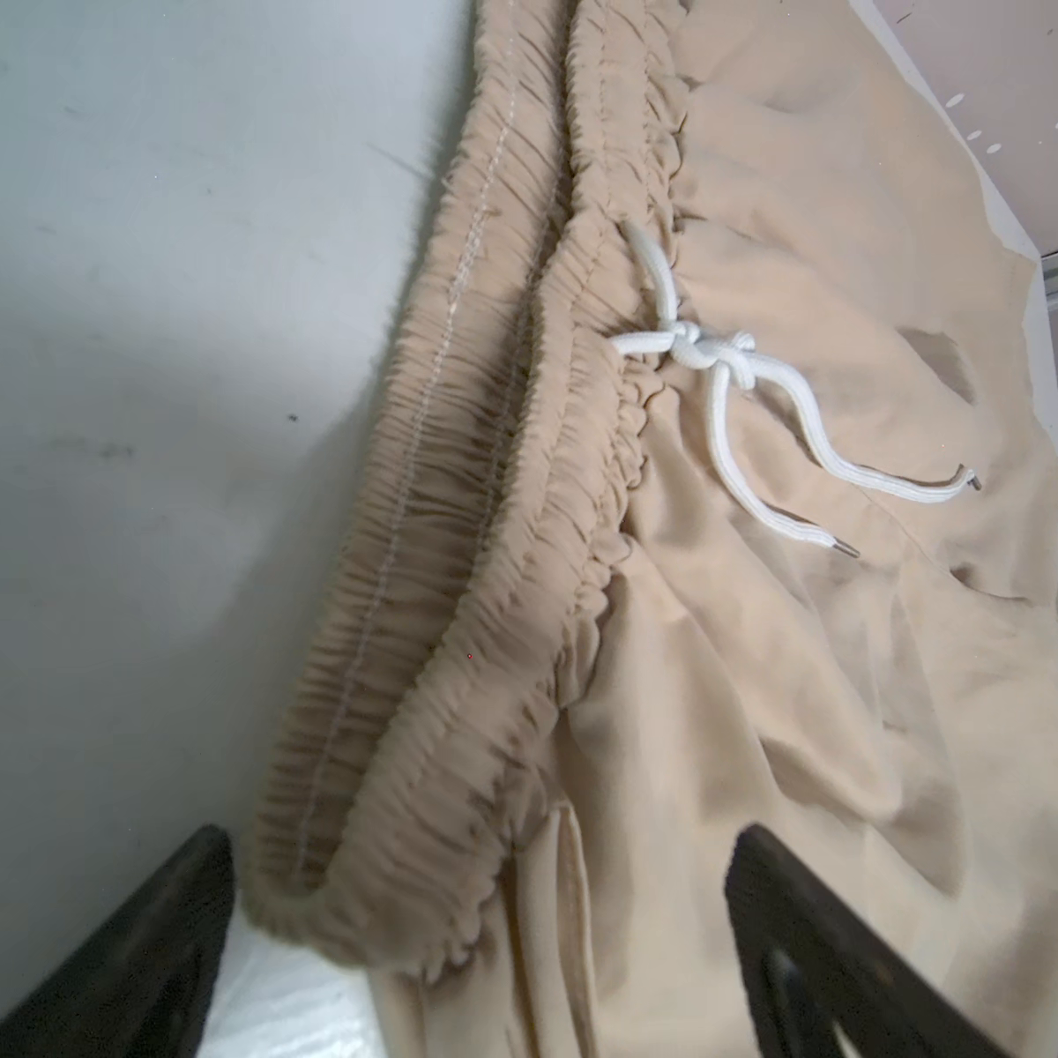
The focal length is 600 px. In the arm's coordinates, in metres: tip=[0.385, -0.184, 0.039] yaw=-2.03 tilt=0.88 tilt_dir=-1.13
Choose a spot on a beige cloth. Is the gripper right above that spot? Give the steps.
Beige cloth: pixel (599, 677)
Spot straight below the gripper: (465, 856)
Offset right in the image ≈ 0.032 m
Offset up in the image ≈ 0.025 m
Image right, in the arm's axes = (cos(yaw), sin(yaw)) = (cos(-2.03), sin(-2.03)) = (-0.443, -0.896)
Image up, in the arm's axes = (-sin(yaw), cos(yaw)) = (0.896, -0.443)
Move = offset right · image right + offset up · image up = 0.032 · (-0.443, -0.896) + 0.025 · (0.896, -0.443) = (0.008, -0.040) m
Goal = tip + move = (0.385, -0.184) + (0.008, -0.040) = (0.393, -0.224) m
Length of the move = √(0.008² + (-0.040)²) = 0.041 m
Lined up (within 0.02 m)? 0.041 ≥ 0.02, so no
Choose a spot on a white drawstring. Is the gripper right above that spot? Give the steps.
White drawstring: pixel (729, 358)
Spot straight below the gripper: (465, 856)
Offset right in the image ≈ 0.070 m
Offset up in the image ≈ 0.095 m
Image right, in the arm's axes = (cos(yaw), sin(yaw)) = (cos(-2.03), sin(-2.03)) = (-0.443, -0.896)
Image up, in the arm's axes = (-sin(yaw), cos(yaw)) = (0.896, -0.443)
Move = offset right · image right + offset up · image up = 0.070 · (-0.443, -0.896) + 0.095 · (0.896, -0.443) = (0.054, -0.105) m
Goal = tip + move = (0.385, -0.184) + (0.054, -0.105) = (0.439, -0.289) m
Length of the move = √(0.054² + (-0.105)²) = 0.118 m
Lined up (within 0.02 m)? 0.118 ≥ 0.02, so no
